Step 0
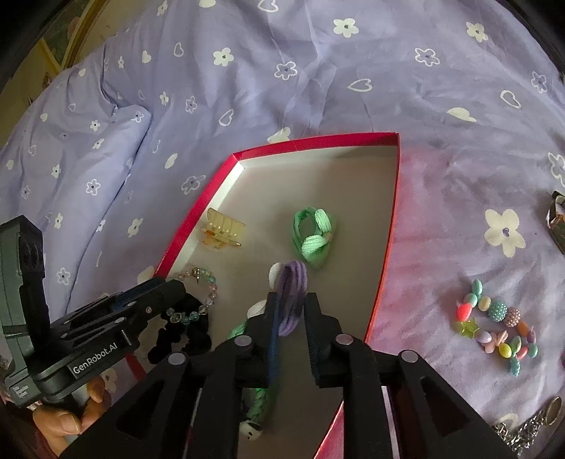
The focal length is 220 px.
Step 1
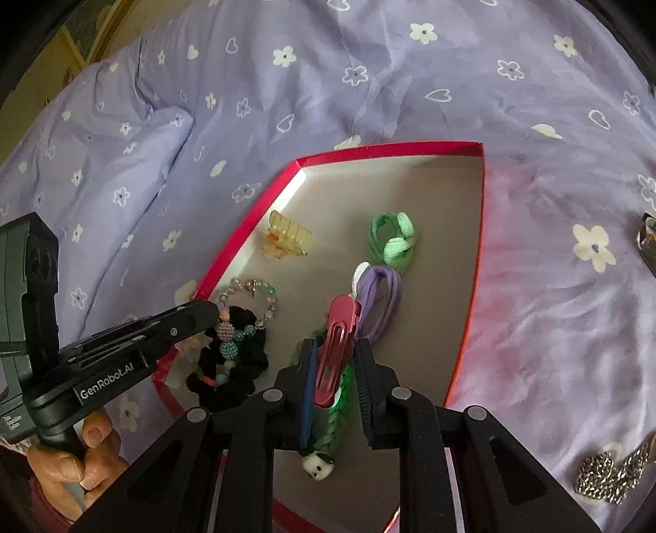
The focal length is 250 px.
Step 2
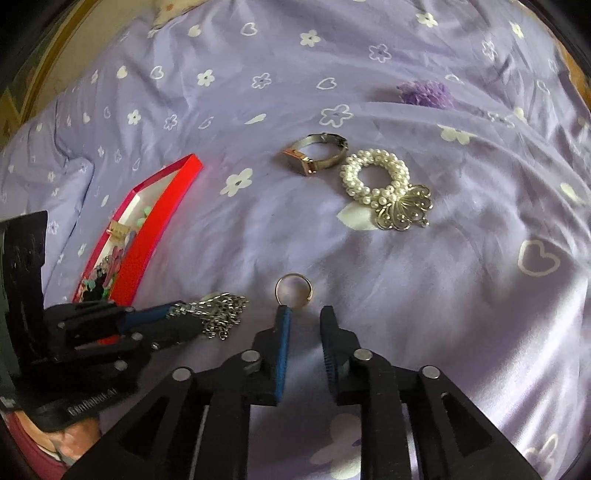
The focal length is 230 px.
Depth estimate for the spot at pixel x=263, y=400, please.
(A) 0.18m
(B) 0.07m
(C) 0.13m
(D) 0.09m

(B)

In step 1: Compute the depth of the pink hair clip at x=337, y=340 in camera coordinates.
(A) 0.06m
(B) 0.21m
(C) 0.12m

(C)

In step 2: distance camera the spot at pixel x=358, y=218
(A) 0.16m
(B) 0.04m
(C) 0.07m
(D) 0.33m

(A)

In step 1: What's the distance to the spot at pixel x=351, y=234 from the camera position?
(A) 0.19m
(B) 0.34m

(A)

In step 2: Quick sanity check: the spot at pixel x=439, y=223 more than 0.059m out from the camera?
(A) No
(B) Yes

(B)

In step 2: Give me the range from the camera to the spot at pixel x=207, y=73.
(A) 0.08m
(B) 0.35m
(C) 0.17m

(B)

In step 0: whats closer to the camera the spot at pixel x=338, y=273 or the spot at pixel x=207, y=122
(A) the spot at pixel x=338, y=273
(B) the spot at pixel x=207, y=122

(A)

